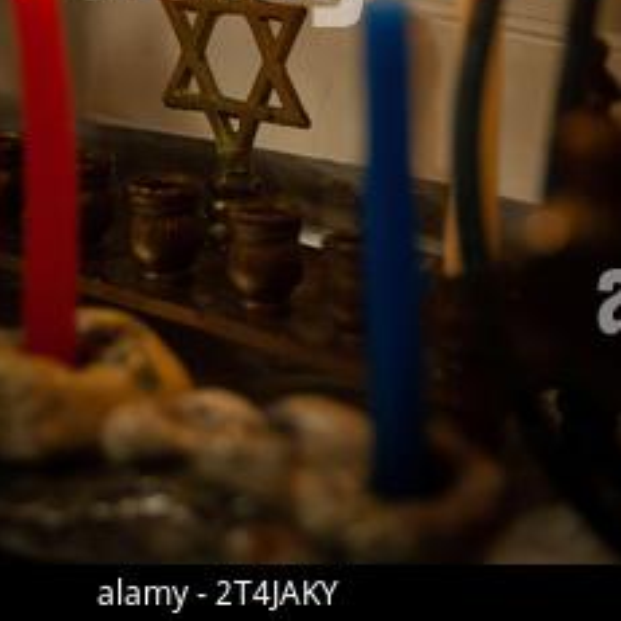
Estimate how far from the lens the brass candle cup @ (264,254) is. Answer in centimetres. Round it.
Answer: 59 centimetres
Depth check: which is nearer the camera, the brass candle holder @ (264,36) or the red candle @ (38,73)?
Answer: the red candle
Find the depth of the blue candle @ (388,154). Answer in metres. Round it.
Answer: 0.50 metres
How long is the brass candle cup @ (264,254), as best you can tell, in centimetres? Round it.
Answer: 2 centimetres
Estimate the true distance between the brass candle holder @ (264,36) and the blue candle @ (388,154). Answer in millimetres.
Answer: 146 millimetres
